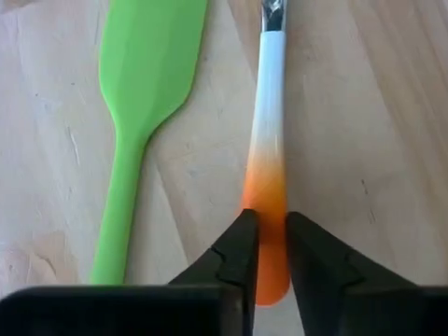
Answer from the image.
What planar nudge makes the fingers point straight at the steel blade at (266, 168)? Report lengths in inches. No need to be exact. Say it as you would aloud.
left by zero inches and up by one inch
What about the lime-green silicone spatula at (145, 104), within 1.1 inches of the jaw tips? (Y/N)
N
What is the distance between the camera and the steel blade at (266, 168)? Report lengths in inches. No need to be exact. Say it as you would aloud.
four inches
